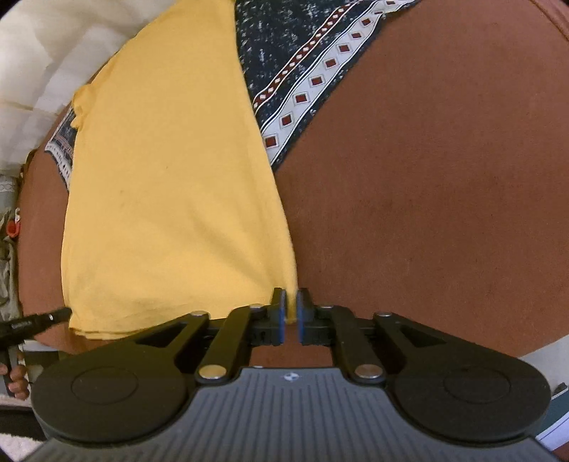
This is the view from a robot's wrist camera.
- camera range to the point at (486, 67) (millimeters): 135
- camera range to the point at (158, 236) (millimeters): 210
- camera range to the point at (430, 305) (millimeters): 133
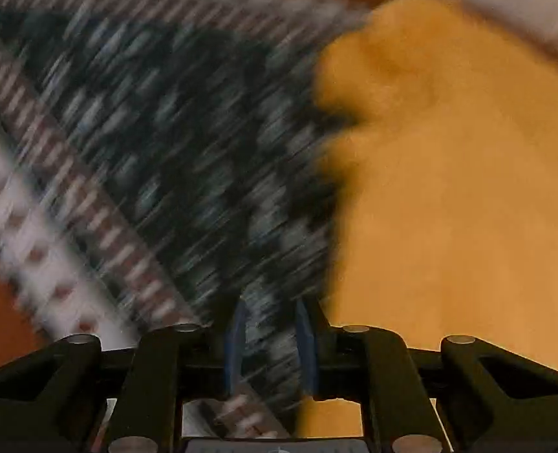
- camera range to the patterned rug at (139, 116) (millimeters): 225
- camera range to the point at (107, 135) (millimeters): 218
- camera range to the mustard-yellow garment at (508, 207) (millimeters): 259
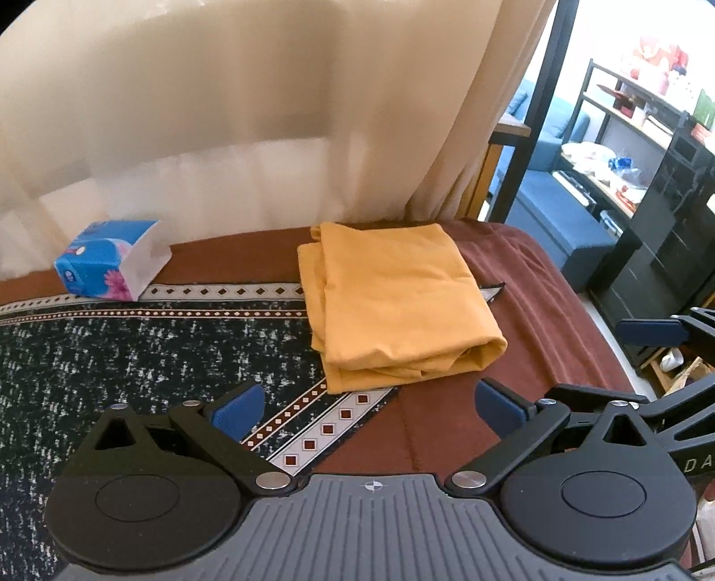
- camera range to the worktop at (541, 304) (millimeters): 397
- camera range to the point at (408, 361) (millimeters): 294
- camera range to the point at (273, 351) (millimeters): 309
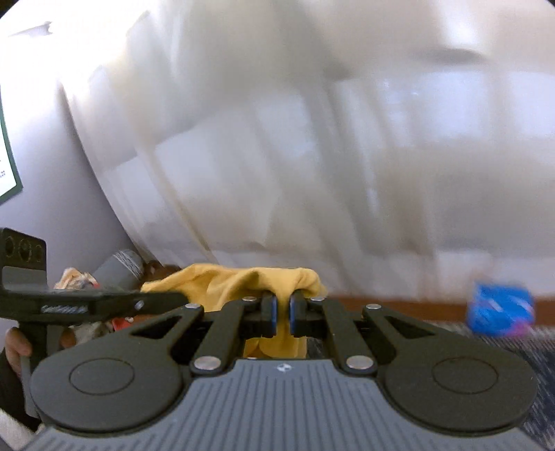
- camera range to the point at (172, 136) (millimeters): 575
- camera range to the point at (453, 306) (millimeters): 452
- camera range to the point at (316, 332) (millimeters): 93
